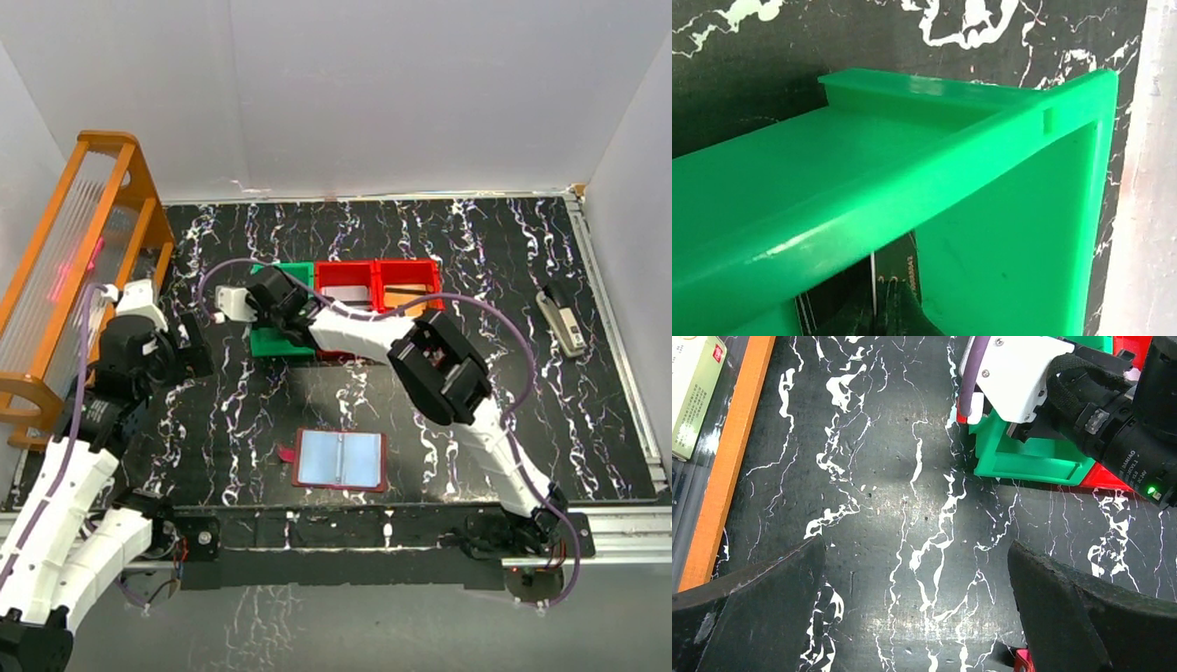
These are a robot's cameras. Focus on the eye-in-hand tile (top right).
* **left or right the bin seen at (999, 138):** right
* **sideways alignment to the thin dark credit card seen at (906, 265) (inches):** right: 0.4
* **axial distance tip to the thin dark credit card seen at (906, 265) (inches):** 1.2
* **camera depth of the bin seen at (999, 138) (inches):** 3.5
